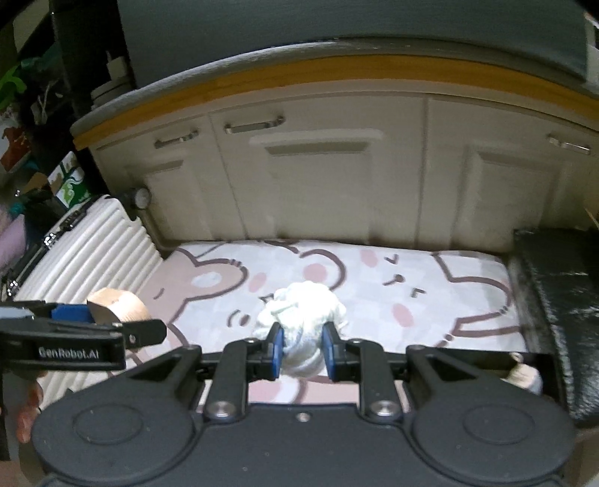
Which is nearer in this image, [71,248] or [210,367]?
[210,367]

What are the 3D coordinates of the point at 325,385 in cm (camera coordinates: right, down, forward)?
(2.9, 15.7, 33.8)

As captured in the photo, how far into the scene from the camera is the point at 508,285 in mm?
374

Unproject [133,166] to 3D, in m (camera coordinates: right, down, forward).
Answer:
(-0.377, -0.218, 0.505)

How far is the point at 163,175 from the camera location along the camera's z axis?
509 millimetres

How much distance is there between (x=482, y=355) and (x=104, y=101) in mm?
841

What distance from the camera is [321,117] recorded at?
352 mm

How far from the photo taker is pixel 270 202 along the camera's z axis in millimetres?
490

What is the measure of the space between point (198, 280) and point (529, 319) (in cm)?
57.8

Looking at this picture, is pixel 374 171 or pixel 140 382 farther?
pixel 374 171

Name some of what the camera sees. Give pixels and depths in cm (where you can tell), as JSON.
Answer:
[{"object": "oval wooden block", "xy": [119, 308]}, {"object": "white ribbed suitcase", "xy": [97, 244], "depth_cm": 42.7}, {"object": "black bin", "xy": [562, 292]}, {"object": "white yarn ball", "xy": [301, 328], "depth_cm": 12.6}, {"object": "bear-print mat", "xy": [412, 277], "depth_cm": 43.6}, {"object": "mat stand cream cabinet doors", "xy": [318, 180], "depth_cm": 43.4}]

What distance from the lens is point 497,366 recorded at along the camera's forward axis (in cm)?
27.0

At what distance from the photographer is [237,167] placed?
45.1 centimetres

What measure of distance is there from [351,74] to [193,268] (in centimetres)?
46.4

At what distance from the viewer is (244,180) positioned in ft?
1.54

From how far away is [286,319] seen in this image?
12.9cm

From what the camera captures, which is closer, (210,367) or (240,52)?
(210,367)

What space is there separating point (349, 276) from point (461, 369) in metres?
0.40
